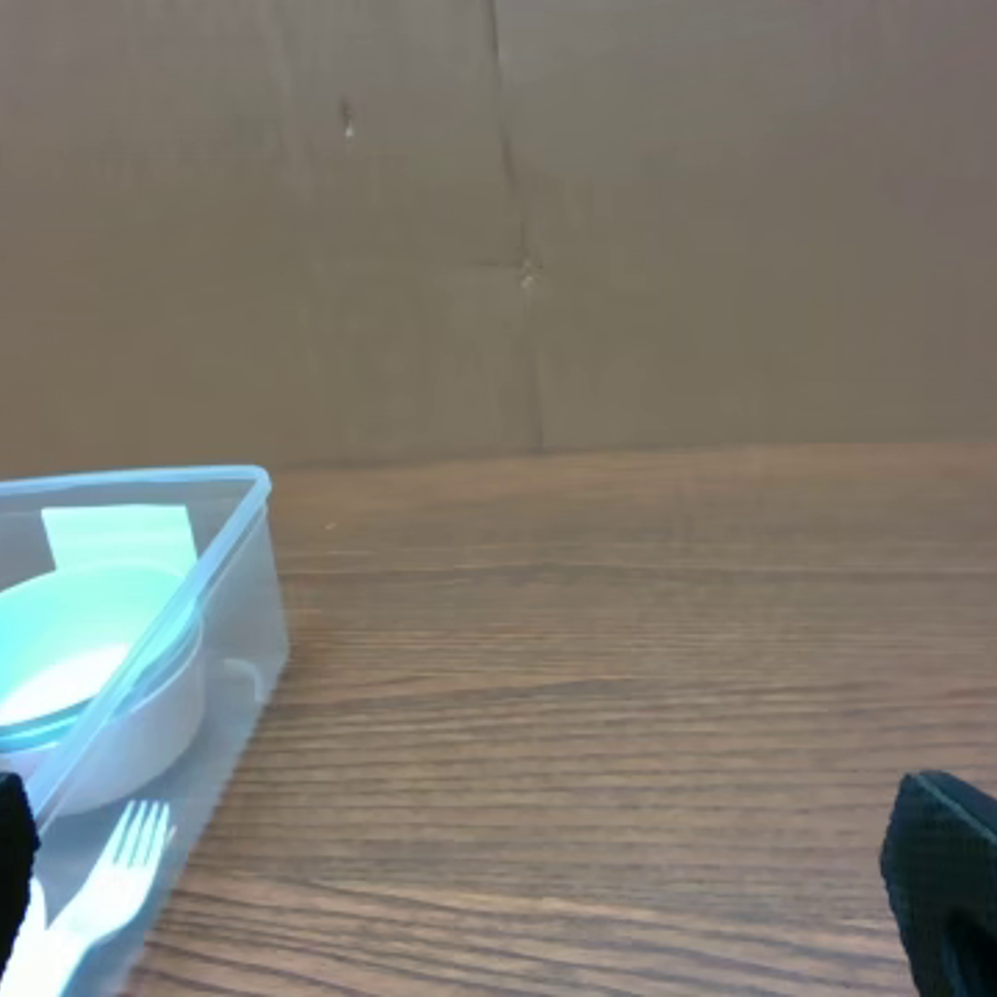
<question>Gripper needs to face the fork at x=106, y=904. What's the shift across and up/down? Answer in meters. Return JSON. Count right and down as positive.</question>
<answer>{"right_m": -0.119, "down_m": 0.187}</answer>
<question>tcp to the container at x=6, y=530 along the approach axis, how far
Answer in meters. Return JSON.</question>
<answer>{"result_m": 0.337}</answer>
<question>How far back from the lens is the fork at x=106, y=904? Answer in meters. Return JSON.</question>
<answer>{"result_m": 0.310}</answer>
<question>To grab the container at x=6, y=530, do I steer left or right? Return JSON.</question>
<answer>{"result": "left"}</answer>
